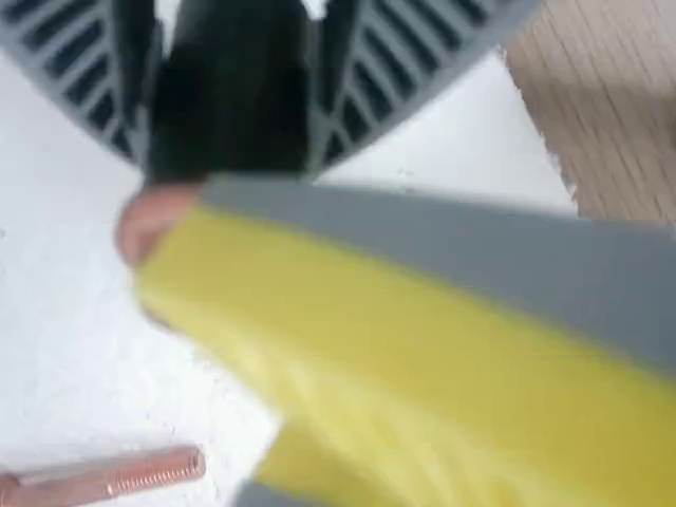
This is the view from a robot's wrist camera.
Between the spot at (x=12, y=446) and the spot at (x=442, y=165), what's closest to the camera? the spot at (x=12, y=446)
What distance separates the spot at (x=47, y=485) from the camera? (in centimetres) approximately 21.7 cm
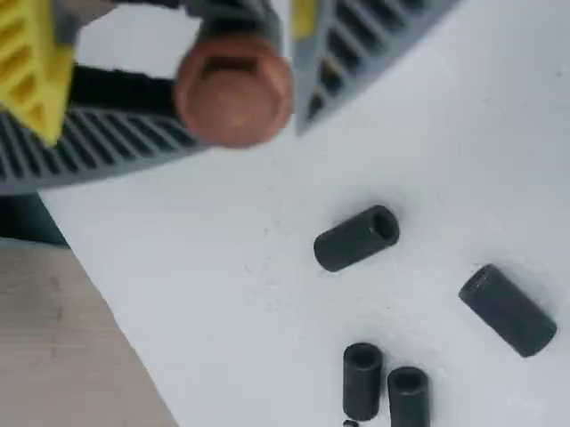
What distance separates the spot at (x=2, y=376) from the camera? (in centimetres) approximately 23.7 cm
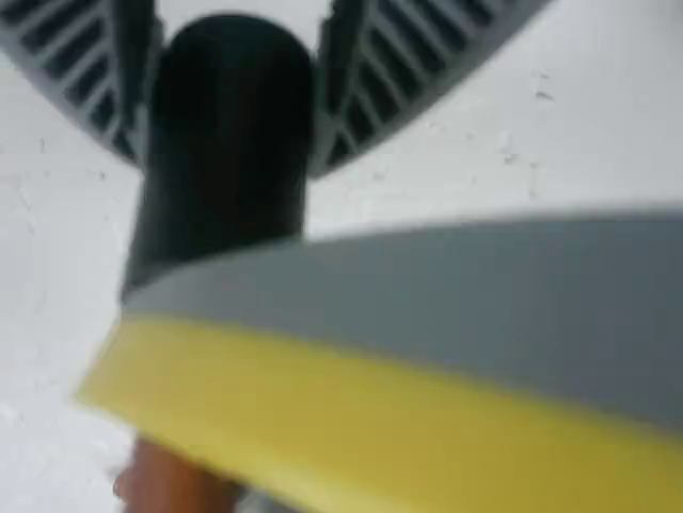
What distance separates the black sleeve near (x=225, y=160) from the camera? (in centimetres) approximately 8.4 cm
